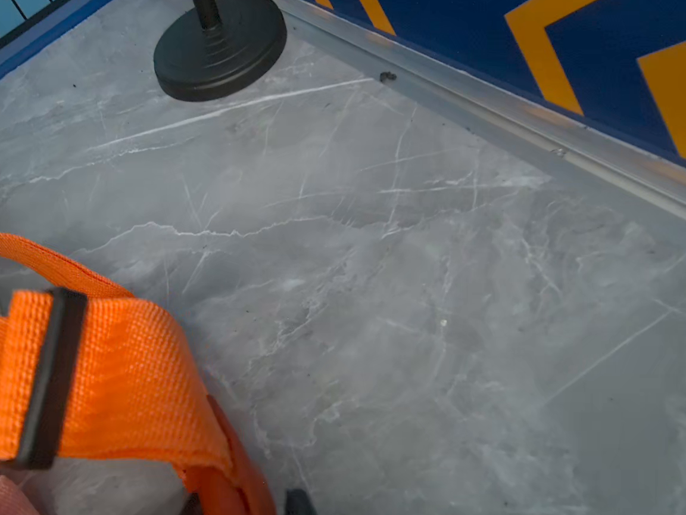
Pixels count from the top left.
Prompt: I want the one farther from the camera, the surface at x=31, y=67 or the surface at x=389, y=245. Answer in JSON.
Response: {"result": "surface at x=31, y=67"}

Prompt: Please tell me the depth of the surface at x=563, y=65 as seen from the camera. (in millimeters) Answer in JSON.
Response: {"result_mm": 312}

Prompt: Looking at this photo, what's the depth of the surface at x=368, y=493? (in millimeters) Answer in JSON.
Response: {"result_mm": 167}

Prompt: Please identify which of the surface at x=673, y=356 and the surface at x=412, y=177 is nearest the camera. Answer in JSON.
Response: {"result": "surface at x=673, y=356"}

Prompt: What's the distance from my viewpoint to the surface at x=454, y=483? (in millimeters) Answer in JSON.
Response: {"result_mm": 170}

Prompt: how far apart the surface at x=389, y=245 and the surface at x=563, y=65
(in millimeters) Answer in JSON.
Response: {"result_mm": 178}

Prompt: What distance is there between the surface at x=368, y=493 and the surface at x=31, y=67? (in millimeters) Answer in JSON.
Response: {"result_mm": 488}

